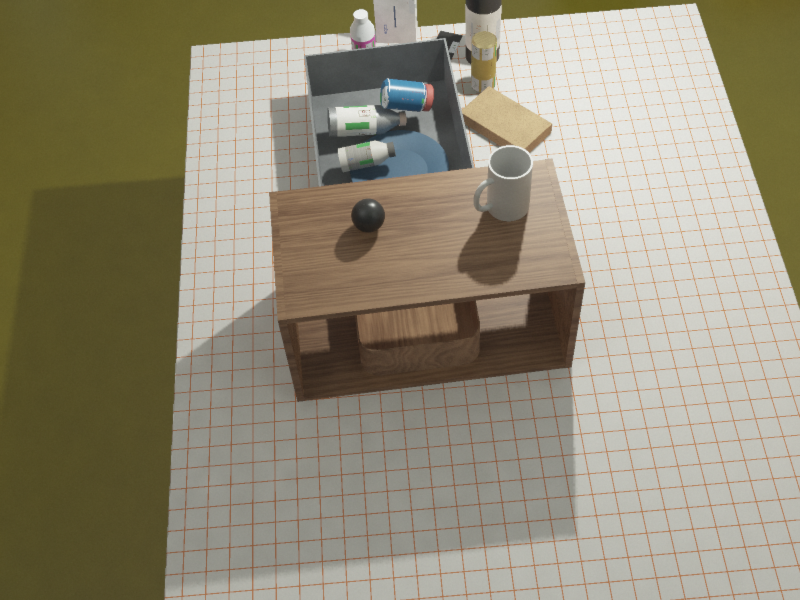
Input: Pick the nearer of the mug at (x=505, y=190) and the box at (x=505, y=121).
Output: The mug
Input: Looking at this photo, what's the depth of the bottle at (x=362, y=120)?
Output: 227cm
Input: Give the depth of the surface at (x=424, y=16) relative to the camera.
Output: 343cm
